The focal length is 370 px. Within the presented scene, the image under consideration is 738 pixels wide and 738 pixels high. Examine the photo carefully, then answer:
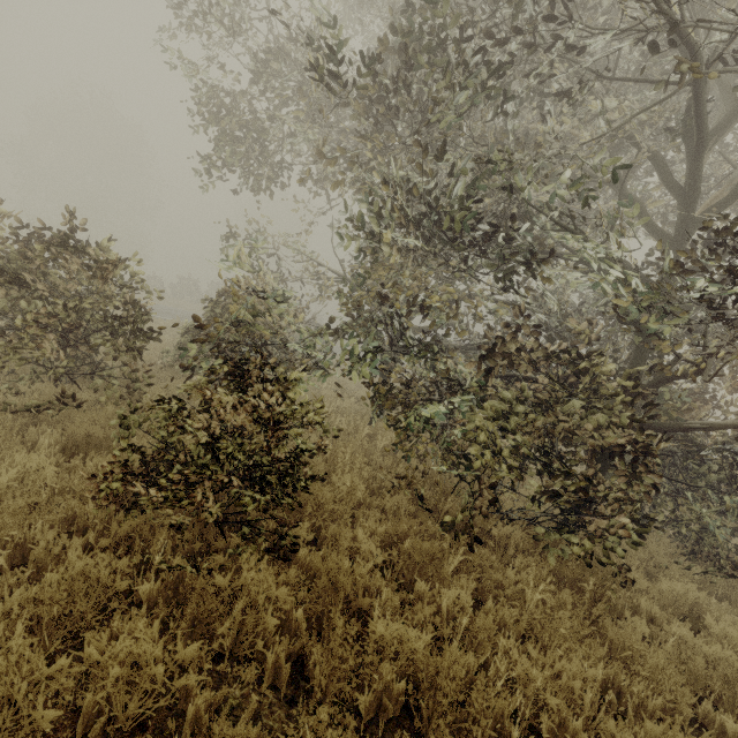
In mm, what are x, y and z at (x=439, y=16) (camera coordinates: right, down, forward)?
(786, -3905, 4090)

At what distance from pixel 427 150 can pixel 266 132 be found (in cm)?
618

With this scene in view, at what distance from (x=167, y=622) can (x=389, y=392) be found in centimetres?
399

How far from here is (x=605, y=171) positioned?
10.6 feet

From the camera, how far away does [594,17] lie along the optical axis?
570cm

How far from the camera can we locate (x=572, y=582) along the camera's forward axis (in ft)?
17.5

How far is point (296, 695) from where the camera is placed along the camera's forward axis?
2893 mm

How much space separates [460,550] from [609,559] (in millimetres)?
1781

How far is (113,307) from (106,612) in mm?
4653

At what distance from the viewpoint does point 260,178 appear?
9195mm

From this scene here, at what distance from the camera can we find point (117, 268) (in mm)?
5402

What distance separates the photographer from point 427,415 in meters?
4.83

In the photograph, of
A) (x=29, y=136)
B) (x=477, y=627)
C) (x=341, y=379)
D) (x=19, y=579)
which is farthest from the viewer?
(x=29, y=136)

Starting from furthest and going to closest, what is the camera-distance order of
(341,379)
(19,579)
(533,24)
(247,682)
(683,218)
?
(341,379) > (683,218) > (533,24) > (19,579) > (247,682)

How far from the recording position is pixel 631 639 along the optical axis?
4.01 m

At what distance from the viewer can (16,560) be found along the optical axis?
3275mm

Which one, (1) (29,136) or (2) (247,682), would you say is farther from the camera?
(1) (29,136)

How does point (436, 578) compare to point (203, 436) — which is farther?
point (436, 578)

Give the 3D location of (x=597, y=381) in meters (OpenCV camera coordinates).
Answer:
(3.07, 0.16, 4.94)

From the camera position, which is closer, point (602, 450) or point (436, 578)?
point (436, 578)

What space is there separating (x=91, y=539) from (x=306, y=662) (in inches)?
90.3
